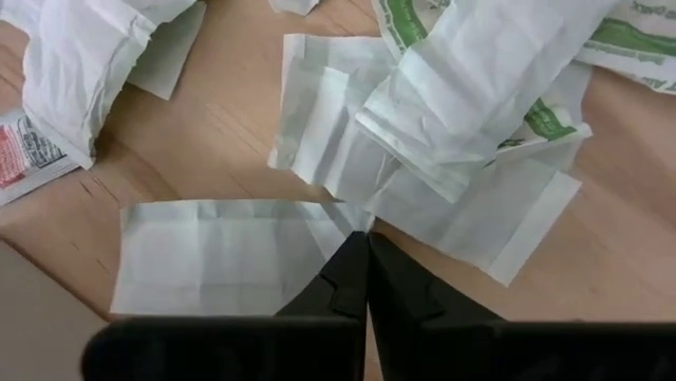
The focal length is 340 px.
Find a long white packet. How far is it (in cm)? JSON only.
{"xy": [447, 107], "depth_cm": 8.7}
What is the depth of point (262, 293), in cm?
10.9
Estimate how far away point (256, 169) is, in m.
0.109
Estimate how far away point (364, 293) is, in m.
0.068
